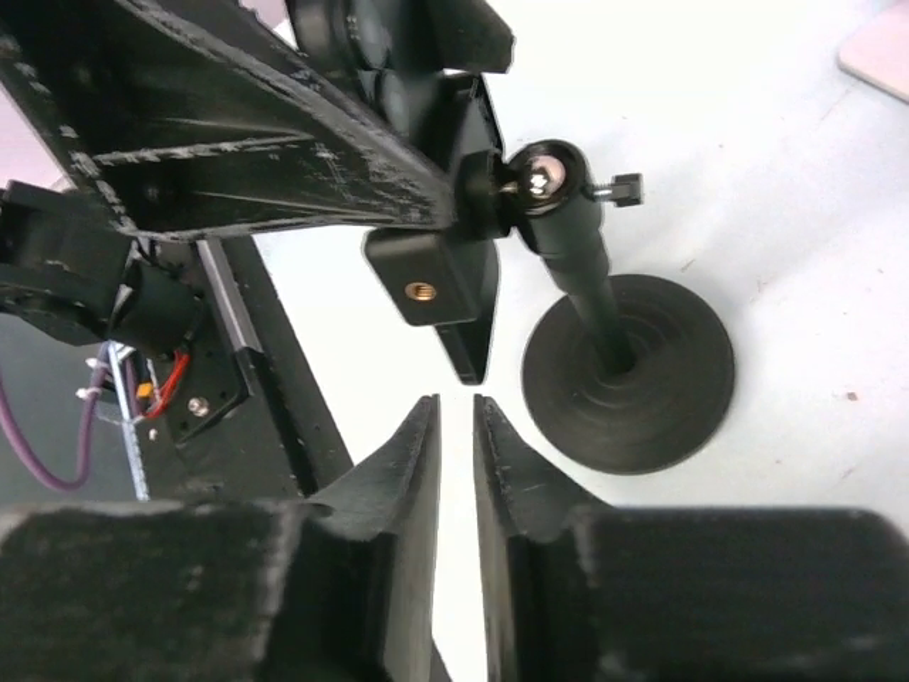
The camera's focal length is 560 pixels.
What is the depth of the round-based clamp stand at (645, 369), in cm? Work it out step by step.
Physical size ≈ 11.1 cm
Edge pixels: (532, 417), (726, 335)
Size in pixels = √((726 − 532)² + (417 − 335)²) = 211 px
Distance from the camera = focal length × physical size / size in pixels = 560 × 11.1 / 211 = 29.5 cm
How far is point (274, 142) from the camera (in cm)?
12.5
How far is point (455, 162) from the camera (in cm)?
15.8
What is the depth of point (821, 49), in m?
0.325
